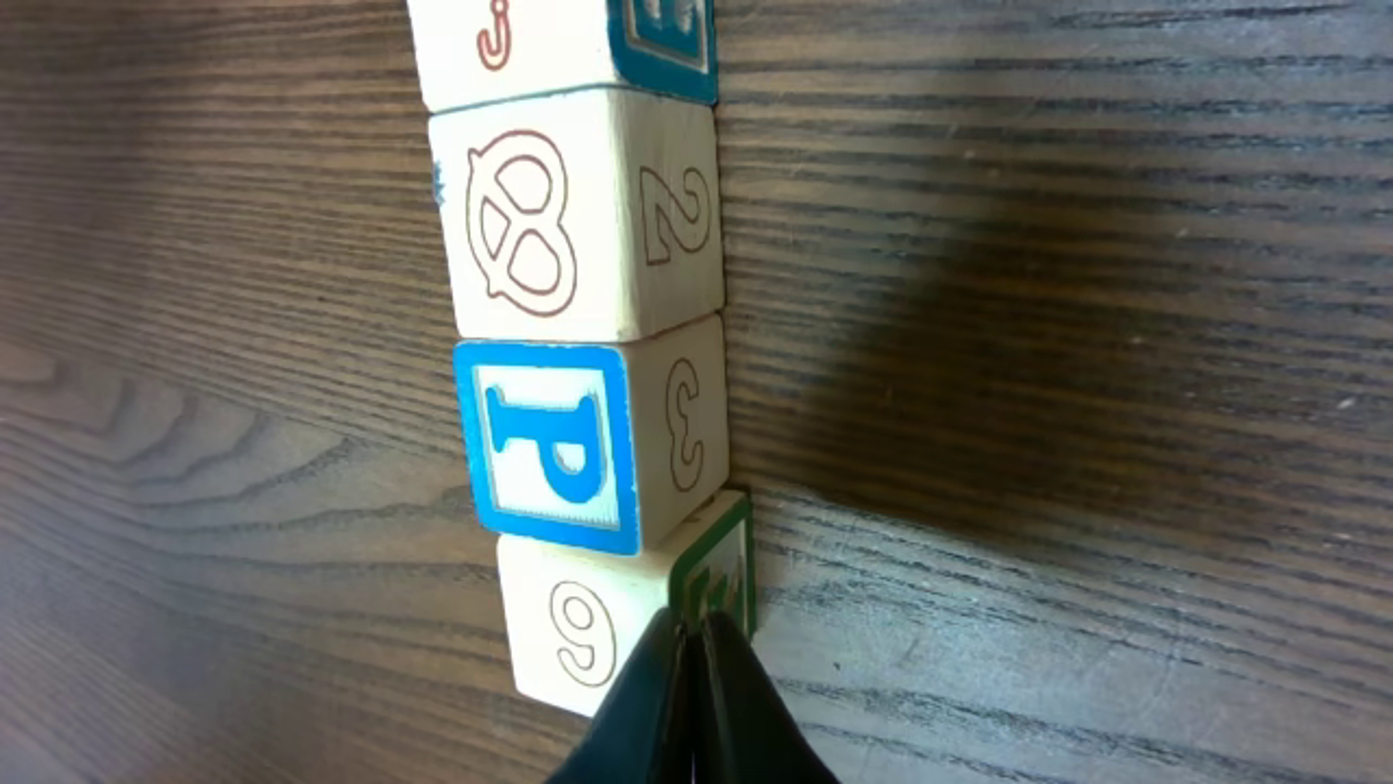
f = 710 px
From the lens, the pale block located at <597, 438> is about 10 cm away.
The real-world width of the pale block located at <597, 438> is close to 4 cm.
